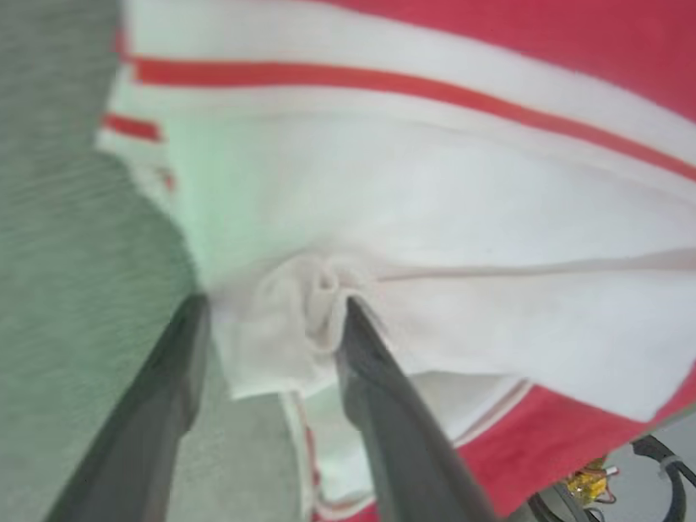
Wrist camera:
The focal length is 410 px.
Input: Compute the norm of the vector from the point at (123, 193) to the point at (48, 203). Measure in mm.
Output: 16 mm
Input: What's the camera's distance to the point at (123, 193) in mm?
Output: 83 mm
Input: what depth is the point at (78, 202) at
Measure in mm.
Output: 80 mm
Input: Give me the depth of the point at (8, 319). Measure in mm.
Output: 82 mm
Input: what depth is the point at (48, 203) at
Measure in mm.
Output: 78 mm
